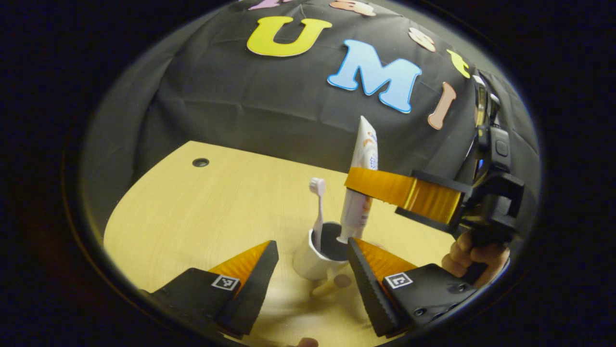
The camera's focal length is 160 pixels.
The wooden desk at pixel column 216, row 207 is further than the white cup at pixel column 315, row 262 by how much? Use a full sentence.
The range offset of the wooden desk at pixel column 216, row 207 beyond the white cup at pixel column 315, row 262 is 110 mm.
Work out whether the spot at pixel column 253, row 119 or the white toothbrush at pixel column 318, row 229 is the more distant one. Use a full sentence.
Ranking the spot at pixel column 253, row 119 and the white toothbrush at pixel column 318, row 229 by depth, the farther comes out as the spot at pixel column 253, row 119.
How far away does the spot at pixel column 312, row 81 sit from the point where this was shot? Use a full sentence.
The camera depth at the spot at pixel column 312, row 81 is 482 mm.
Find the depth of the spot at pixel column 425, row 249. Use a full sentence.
Measured from the camera, the spot at pixel column 425, row 249 is 339 mm away.
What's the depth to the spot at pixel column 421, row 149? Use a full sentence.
From the viewpoint of this photo, the spot at pixel column 421, row 149 is 623 mm away.
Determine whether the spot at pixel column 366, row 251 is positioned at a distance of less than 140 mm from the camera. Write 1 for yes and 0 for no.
1
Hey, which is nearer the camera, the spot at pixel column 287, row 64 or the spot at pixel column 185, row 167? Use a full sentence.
When the spot at pixel column 287, row 64 and the spot at pixel column 185, row 167 are compared by distance to the camera, the closer is the spot at pixel column 185, row 167.
